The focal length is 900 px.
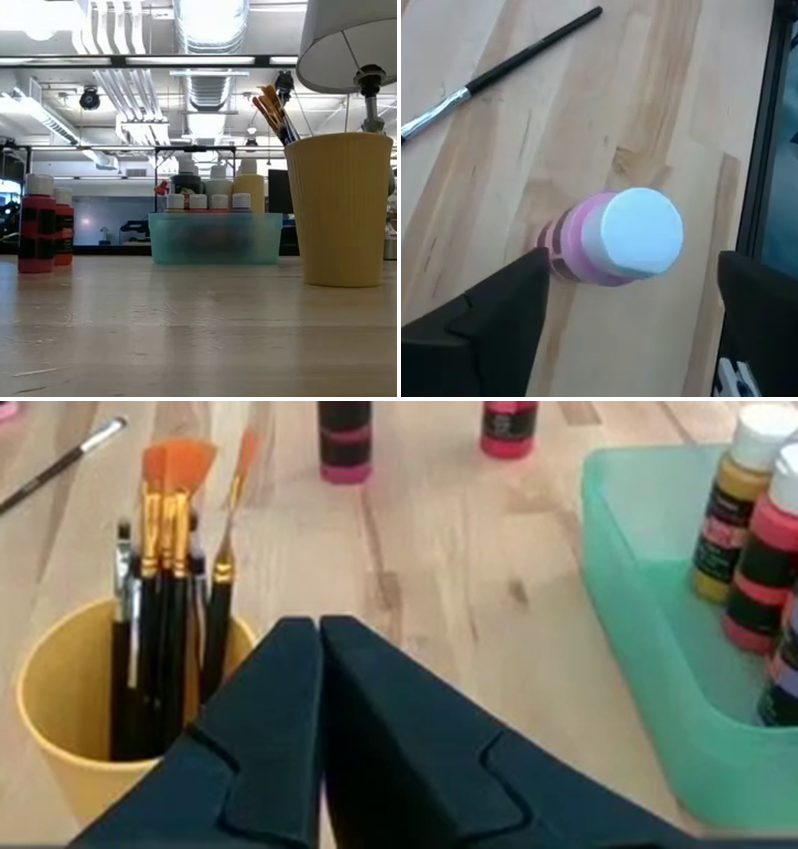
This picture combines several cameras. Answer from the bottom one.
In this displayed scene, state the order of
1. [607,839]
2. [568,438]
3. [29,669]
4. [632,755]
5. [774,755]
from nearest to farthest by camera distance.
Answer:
[607,839]
[29,669]
[774,755]
[632,755]
[568,438]

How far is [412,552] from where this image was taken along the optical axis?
512 millimetres

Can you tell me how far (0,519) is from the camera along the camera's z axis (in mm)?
521

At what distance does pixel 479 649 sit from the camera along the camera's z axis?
1.496 feet

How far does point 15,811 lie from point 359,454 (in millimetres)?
288

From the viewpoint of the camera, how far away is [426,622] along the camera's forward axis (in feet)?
1.541

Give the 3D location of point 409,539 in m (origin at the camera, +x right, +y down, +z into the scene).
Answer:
(0.005, -0.050, 0.520)

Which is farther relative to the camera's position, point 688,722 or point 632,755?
point 632,755

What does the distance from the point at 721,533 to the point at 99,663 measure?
30.1 centimetres

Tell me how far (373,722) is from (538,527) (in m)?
0.459

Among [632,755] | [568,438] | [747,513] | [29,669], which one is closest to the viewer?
[29,669]

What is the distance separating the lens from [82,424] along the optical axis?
1.982ft

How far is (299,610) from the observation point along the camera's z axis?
47.1 centimetres

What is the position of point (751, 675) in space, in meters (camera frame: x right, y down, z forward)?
(0.158, 0.021, 0.447)

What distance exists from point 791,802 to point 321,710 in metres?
0.328

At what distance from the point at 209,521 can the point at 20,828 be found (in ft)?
0.723

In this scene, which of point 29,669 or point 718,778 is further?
point 718,778

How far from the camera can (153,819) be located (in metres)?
0.061

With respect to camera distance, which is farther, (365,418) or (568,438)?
(568,438)

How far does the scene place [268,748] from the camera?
0.073 meters

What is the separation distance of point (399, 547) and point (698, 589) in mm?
154

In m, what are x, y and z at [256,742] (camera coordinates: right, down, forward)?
(-0.012, 0.009, 0.074)

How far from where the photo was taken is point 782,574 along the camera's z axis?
0.421 meters
